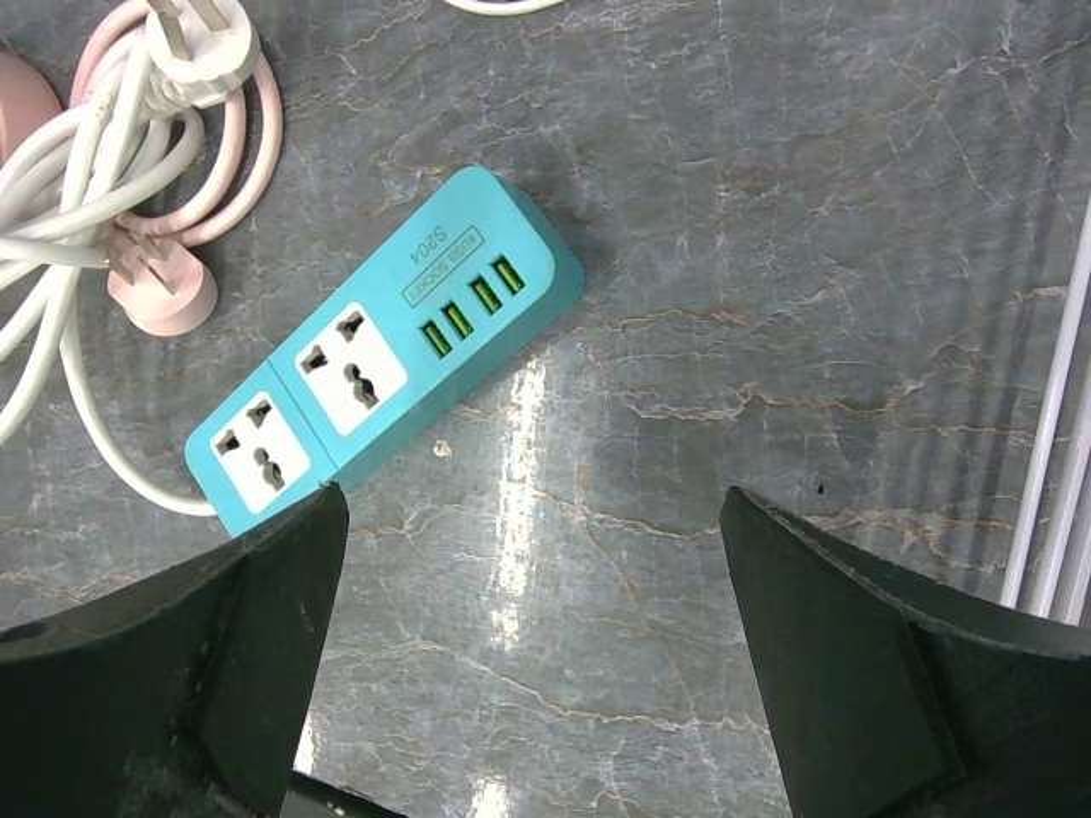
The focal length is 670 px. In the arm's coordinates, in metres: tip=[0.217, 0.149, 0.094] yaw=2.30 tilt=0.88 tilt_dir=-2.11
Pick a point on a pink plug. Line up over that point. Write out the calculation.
Pink plug: at (161, 285)
Going straight down, the gripper lands at: (618, 462)
Offset right in the picture ~ -0.176 m
Offset up in the picture ~ 0.067 m
Picture right, in the arm's axes = (cos(yaw), sin(yaw)) = (cos(2.30), sin(2.30)) = (-0.666, 0.746)
Picture up, in the arm's axes = (-sin(yaw), cos(yaw)) = (-0.746, -0.666)
Move = offset right * picture right + offset up * picture up = -0.176 * (-0.666, 0.746) + 0.067 * (-0.746, -0.666) = (0.067, -0.176) m
New position = tip + move = (0.217, 0.149) + (0.067, -0.176) = (0.284, -0.027) m
Distance to move = sqrt(0.067**2 + (-0.176)**2) = 0.188 m
Lined up to begin with (within 0.02 m)? 0.188 >= 0.02, so no
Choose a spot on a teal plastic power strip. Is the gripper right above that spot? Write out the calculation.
Teal plastic power strip: at (474, 273)
Going straight down, the gripper lands at: (618, 462)
Offset right in the picture ~ -0.037 m
Offset up in the picture ~ 0.062 m
Picture right, in the arm's axes = (cos(yaw), sin(yaw)) = (cos(2.30), sin(2.30)) = (-0.666, 0.746)
Picture up, in the arm's axes = (-sin(yaw), cos(yaw)) = (-0.746, -0.666)
Move = offset right * picture right + offset up * picture up = -0.037 * (-0.666, 0.746) + 0.062 * (-0.746, -0.666) = (-0.022, -0.069) m
New position = tip + move = (0.217, 0.149) + (-0.022, -0.069) = (0.195, 0.080) m
Distance to move = sqrt((-0.022)**2 + (-0.069)**2) = 0.072 m
Lined up (within 0.02 m)? 0.072 >= 0.02, so no
